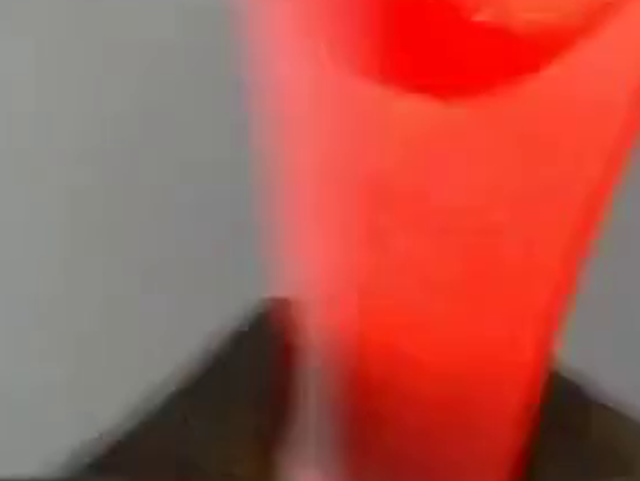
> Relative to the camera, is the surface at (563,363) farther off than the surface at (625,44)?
Yes
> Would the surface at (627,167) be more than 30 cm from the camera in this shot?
No
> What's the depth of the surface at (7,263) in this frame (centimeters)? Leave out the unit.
14.2
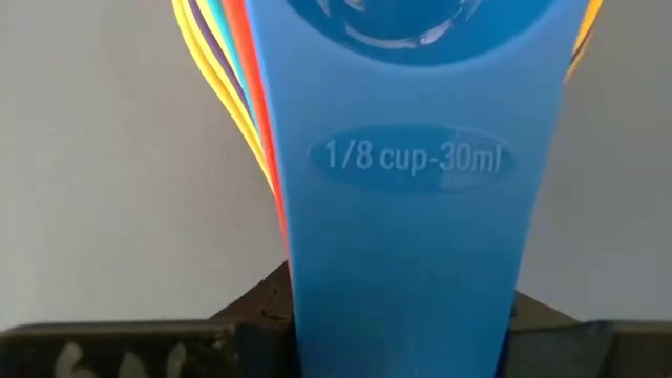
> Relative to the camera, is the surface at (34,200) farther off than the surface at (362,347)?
Yes
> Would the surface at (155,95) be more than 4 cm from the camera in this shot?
Yes
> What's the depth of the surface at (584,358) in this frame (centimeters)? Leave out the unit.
4.0
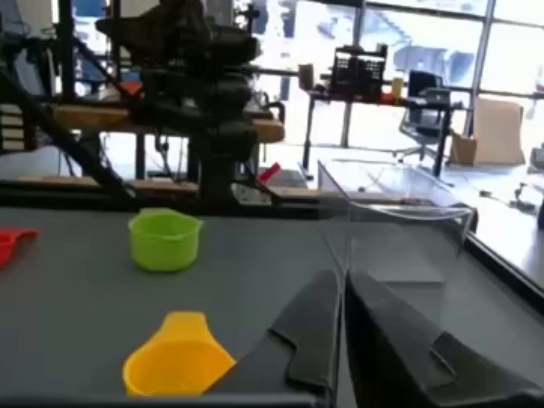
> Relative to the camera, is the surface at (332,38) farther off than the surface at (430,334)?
Yes
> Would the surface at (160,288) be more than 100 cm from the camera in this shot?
No
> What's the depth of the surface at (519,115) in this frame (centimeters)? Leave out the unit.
468.8
